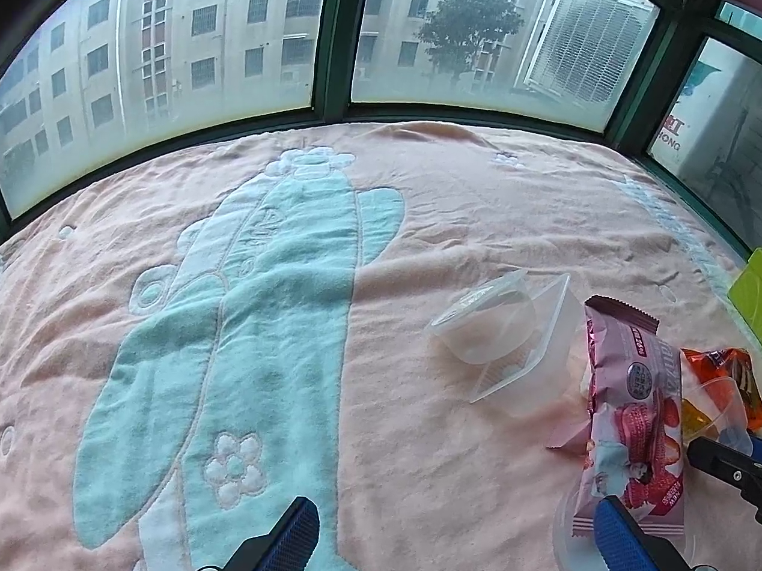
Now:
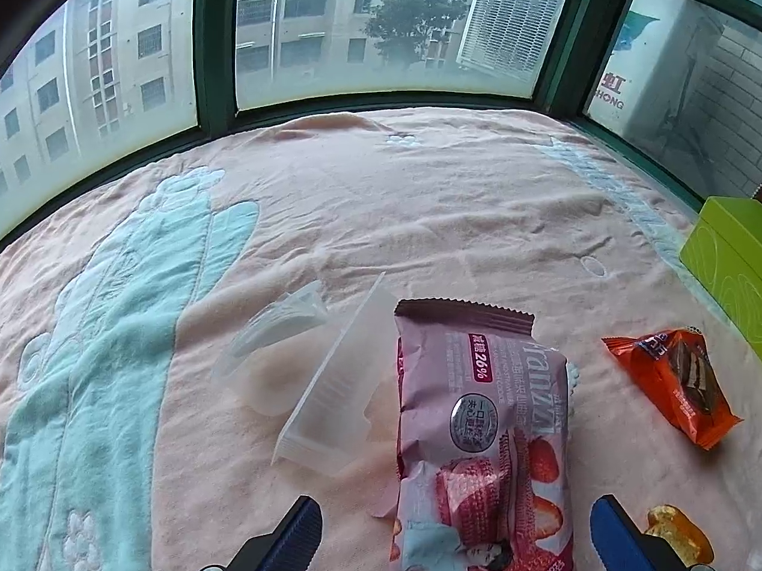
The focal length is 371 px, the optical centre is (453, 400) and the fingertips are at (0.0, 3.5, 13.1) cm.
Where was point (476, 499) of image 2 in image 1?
[640, 429]
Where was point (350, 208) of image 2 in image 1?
[486, 214]
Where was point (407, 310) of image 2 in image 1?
[594, 303]
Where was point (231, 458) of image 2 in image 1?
[426, 396]
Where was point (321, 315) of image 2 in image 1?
[532, 295]
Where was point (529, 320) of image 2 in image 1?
[655, 324]
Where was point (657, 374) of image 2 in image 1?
[717, 379]
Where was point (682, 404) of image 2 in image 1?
[738, 400]
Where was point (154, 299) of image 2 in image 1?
[315, 254]
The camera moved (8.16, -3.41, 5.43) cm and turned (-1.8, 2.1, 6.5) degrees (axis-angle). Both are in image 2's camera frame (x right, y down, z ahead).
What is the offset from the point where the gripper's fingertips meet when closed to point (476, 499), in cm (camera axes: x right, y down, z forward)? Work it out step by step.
Same point in image 1: (640, 429)
Lens distortion: too large to triangulate
Depth ≈ 12.1 cm
Right of the camera = (x − centre x) × depth ÷ focal length = (476 − 453) × 12.1 ÷ 371 = 0.8 cm
Down from the camera = (y − centre y) × depth ÷ focal length = (499 − 400) × 12.1 ÷ 371 = 3.2 cm
Offset = (right, down, depth) − fingertips = (0.8, 3.2, 12.1) − (0.0, 3.5, 13.1) = (0.8, -0.3, -1.0) cm
Would the fingertips close on that exact spot? yes
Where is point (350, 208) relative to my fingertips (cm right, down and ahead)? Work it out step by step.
Same point in image 1: (486, 214)
Lens distortion: too large to triangulate
Depth ≈ 26.1 cm
Right of the camera ≈ -8.3 cm
Down from the camera ≈ -15.5 cm
Offset = (right, down, depth) − fingertips = (-8.3, -15.5, 26.1) − (0.0, 3.5, 13.1) = (-8.3, -19.0, 13.0) cm
Would the fingertips close on that exact spot? no
